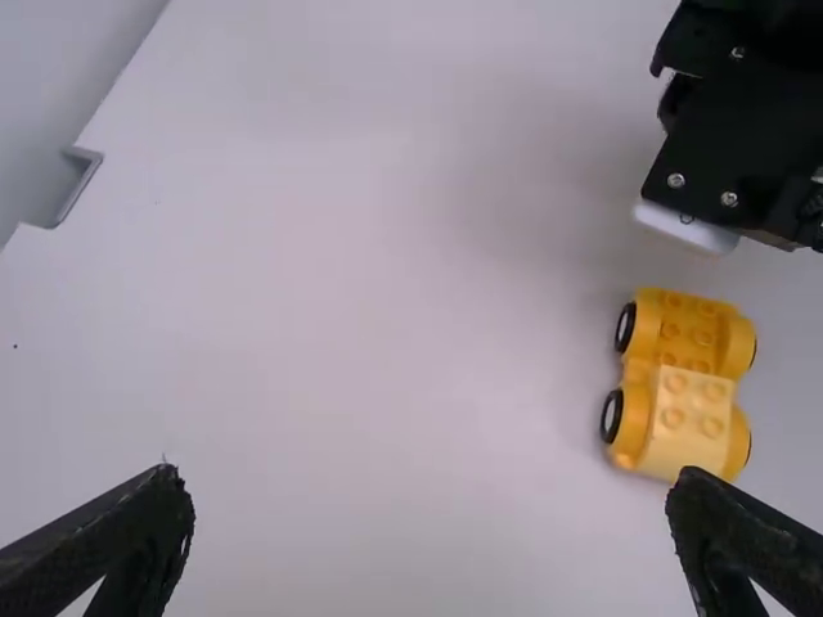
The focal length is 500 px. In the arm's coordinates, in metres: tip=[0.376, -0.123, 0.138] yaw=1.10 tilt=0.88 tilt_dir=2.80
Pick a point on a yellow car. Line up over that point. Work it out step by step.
Yellow car: pixel (673, 417)
Going straight down, the gripper lands at: (478, 519)
Error right in the picture ≈ 0.090 m
Error up in the picture ≈ 0.039 m
Picture right, in the arm's axes = (cos(yaw), sin(yaw)) = (cos(1.10), sin(1.10)) = (0.454, 0.891)
Picture up, in the arm's axes = (-sin(yaw), cos(yaw)) = (-0.891, 0.454)
Move = error right × picture right + error up × picture up = 0.090 × (0.454, 0.891) + 0.039 × (-0.891, 0.454) = (0.006, 0.098) m
Goal = tip + move = (0.376, -0.123) + (0.006, 0.098) = (0.382, -0.025) m
Distance to move = √(0.006² + 0.098²) = 0.098 m
Lined up to begin with (within 0.02 m)? 0.098 ≥ 0.02, so no
